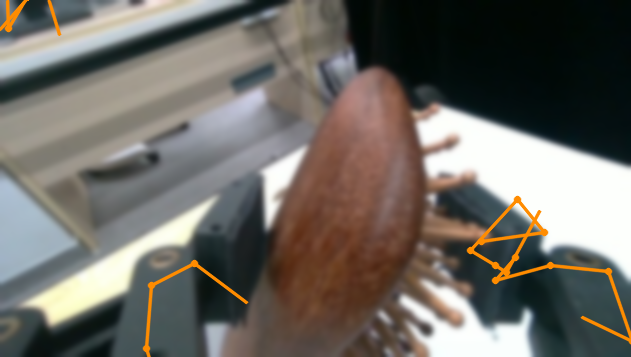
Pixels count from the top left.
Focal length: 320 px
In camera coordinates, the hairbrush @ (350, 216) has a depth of 6.6 cm.
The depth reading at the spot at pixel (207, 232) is 7.0 cm.
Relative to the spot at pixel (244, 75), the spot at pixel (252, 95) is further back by 82.3 cm.
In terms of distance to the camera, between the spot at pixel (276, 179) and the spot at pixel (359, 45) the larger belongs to the spot at pixel (359, 45).
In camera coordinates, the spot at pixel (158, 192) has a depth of 153.4 cm.
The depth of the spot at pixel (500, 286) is 7.4 cm.
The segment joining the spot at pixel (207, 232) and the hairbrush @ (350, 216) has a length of 3.1 cm.
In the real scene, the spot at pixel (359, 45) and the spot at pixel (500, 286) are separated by 132.9 cm, point to point.
